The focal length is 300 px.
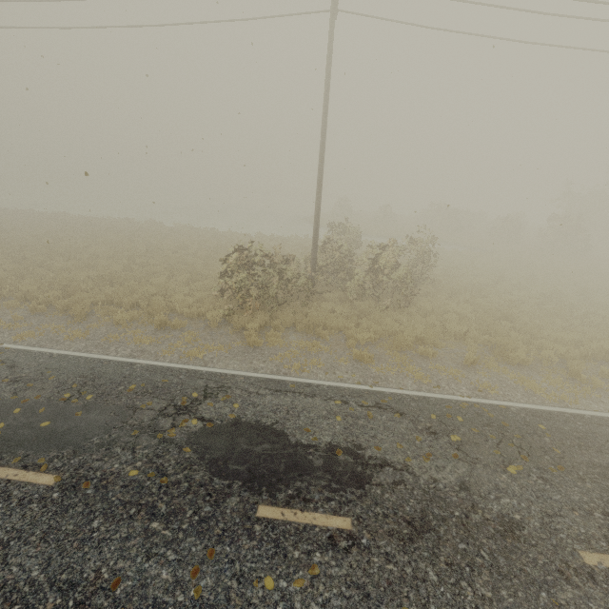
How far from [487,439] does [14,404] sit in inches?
410

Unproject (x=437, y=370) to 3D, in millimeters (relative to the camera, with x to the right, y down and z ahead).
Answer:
(4084, 2034, 9367)

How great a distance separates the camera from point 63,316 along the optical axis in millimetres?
11031

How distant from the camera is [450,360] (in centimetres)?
996

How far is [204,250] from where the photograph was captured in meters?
18.9

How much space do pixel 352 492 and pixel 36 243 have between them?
77.7ft

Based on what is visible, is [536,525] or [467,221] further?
[467,221]

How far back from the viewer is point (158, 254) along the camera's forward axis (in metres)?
18.4

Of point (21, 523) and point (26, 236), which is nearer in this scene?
point (21, 523)

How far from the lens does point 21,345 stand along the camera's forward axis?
352 inches

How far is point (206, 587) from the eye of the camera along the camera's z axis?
400 centimetres

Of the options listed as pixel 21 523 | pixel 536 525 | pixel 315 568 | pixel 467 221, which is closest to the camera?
pixel 315 568

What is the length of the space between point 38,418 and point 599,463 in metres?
11.7

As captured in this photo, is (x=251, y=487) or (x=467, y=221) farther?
(x=467, y=221)

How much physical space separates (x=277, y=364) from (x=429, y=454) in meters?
4.62

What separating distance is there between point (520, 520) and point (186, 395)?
697 cm

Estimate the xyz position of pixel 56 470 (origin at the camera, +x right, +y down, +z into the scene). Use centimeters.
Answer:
(-434, 291, 534)

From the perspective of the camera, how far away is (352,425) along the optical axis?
6777 millimetres

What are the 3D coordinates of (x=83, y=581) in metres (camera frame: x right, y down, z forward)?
(-2.89, 3.62, 3.98)

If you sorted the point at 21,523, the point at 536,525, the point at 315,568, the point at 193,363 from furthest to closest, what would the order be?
the point at 193,363 → the point at 536,525 → the point at 21,523 → the point at 315,568

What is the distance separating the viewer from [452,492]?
5.43 m
